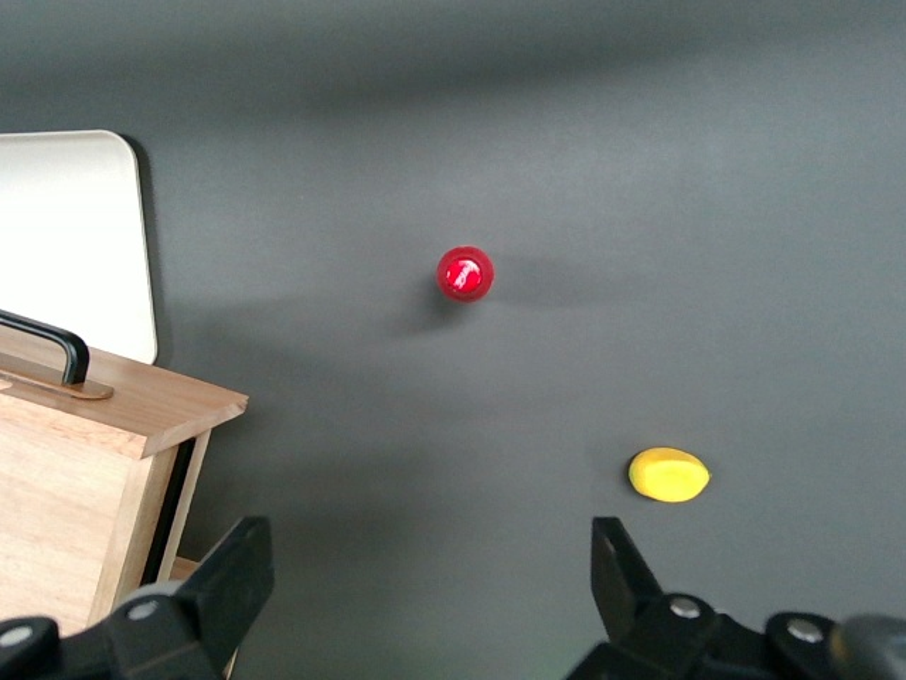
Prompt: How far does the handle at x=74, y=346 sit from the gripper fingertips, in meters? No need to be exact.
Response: 0.31

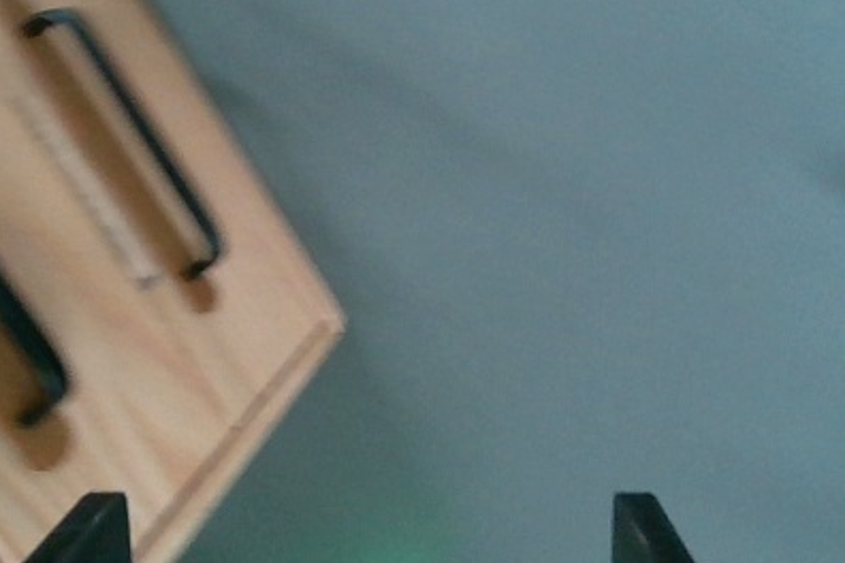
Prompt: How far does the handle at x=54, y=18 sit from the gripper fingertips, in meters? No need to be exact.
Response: 0.39

